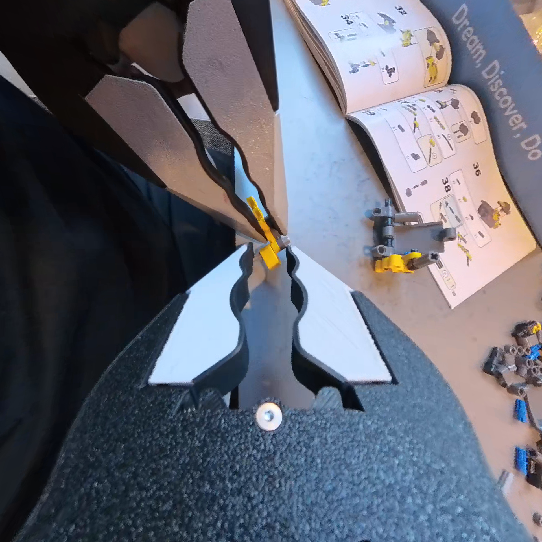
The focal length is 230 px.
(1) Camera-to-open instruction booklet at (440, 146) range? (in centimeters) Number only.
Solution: 19.5
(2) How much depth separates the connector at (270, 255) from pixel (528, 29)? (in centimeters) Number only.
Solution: 3.7
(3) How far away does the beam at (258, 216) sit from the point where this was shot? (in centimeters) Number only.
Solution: 13.9
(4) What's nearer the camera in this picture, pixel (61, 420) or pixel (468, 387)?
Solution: pixel (61, 420)
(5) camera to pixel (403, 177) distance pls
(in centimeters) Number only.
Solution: 18.3
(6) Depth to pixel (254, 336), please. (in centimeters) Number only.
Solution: 14.6
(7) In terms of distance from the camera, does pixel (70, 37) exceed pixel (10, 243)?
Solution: no
